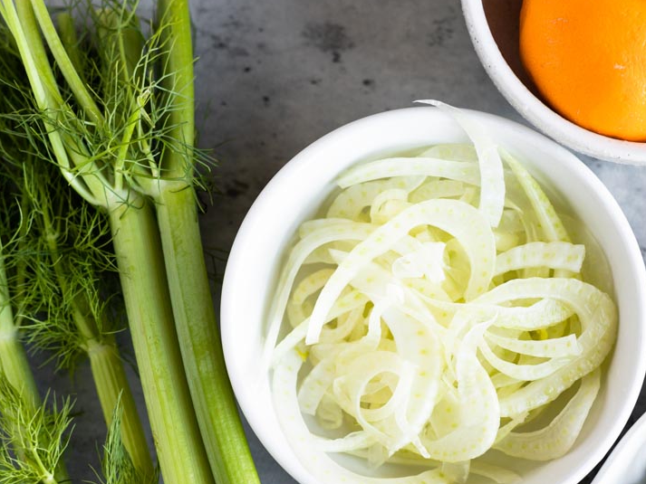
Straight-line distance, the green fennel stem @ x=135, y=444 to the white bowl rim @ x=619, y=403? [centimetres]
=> 19.4 centimetres
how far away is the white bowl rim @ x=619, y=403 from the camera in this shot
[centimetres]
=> 42.2 centimetres
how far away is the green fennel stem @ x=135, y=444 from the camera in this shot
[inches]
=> 18.7 inches
